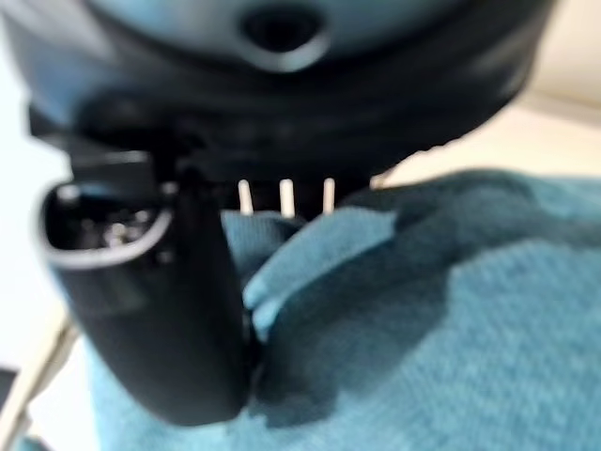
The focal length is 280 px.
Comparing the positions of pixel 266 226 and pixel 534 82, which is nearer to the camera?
pixel 266 226

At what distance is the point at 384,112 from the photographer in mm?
62

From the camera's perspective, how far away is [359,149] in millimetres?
73

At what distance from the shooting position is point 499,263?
0.225 feet

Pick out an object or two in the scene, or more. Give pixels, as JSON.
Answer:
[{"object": "cloth", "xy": [394, 330]}]

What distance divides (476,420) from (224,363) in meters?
0.059

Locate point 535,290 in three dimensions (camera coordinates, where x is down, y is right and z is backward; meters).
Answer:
(0.012, 0.053, -0.064)

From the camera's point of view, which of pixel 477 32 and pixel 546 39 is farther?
pixel 546 39

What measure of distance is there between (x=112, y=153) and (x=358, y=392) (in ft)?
0.292

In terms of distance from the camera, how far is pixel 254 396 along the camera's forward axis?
0.345ft

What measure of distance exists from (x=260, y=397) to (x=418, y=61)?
111mm

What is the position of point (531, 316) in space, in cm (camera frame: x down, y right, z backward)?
(1.8, 5.1, -6.2)

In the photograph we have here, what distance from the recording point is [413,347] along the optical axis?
0.072m

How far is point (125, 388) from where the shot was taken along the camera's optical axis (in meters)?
0.072

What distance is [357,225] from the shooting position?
102 millimetres

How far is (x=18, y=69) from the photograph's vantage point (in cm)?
5.3

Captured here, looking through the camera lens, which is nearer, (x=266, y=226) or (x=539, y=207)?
(x=539, y=207)

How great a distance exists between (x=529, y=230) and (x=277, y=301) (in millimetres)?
80
